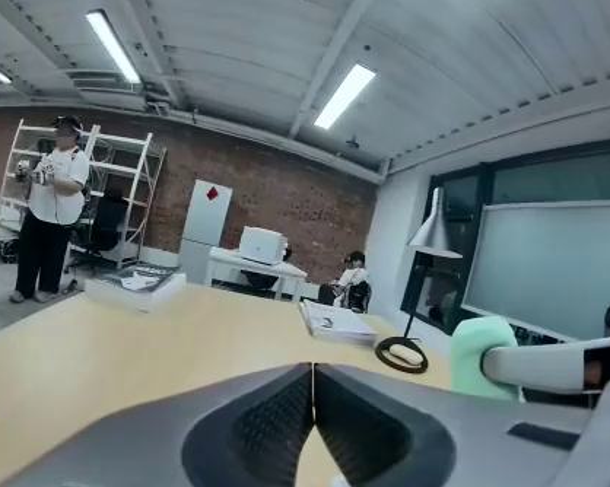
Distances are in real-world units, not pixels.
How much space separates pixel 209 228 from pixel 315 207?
75.52 inches

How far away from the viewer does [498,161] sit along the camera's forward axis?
2158 mm

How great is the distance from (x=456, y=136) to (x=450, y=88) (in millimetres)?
832

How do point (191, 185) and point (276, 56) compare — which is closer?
point (276, 56)

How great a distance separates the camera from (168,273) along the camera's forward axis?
1.932ft

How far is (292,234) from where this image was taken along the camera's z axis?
12.919 ft

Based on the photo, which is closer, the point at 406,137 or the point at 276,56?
the point at 276,56

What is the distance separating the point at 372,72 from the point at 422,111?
3.644ft

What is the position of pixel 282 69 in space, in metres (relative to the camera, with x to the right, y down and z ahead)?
(-0.273, -2.052, 2.215)

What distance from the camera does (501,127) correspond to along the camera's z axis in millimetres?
1748

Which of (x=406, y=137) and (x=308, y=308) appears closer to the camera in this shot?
(x=308, y=308)

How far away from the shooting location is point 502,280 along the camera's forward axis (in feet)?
6.145

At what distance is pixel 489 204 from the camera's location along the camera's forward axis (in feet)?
7.443

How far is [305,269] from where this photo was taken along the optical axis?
13.248ft

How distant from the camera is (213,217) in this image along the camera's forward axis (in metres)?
2.980

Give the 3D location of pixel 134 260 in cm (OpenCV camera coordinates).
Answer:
(-286.4, 25.3, 318.2)

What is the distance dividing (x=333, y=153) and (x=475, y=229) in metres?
2.782

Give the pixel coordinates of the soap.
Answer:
(467,346)
